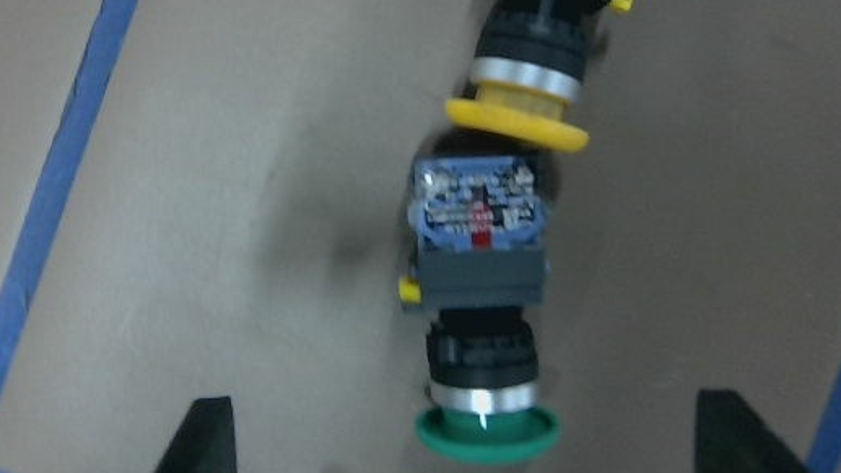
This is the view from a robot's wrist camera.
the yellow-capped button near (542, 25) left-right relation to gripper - right
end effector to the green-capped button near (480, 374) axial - 1.2 inches
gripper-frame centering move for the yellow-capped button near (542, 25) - right 0.9 inches, up 3.3 inches
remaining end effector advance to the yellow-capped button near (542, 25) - 1.5 inches
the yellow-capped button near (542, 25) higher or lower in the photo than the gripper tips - higher
